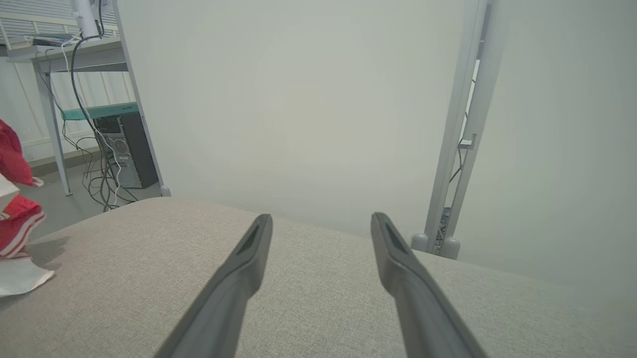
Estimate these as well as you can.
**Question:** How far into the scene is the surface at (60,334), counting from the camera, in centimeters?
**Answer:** Its depth is about 23 centimeters.

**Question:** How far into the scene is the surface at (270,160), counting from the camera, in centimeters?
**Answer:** Its depth is about 74 centimeters.

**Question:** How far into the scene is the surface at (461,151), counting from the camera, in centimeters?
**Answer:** Its depth is about 55 centimeters.

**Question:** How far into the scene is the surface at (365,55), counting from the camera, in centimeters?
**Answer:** Its depth is about 55 centimeters.

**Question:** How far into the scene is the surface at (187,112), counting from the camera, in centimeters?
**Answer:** Its depth is about 80 centimeters.

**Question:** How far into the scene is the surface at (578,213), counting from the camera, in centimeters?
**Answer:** Its depth is about 49 centimeters.

